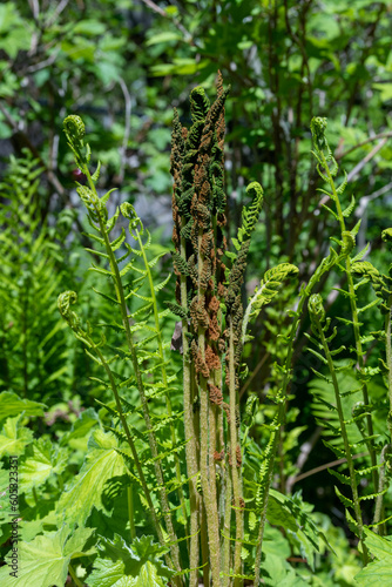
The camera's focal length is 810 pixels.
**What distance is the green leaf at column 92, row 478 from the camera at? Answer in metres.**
0.984 m

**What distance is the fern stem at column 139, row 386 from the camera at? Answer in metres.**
0.841 m

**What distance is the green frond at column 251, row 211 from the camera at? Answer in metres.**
0.872 m

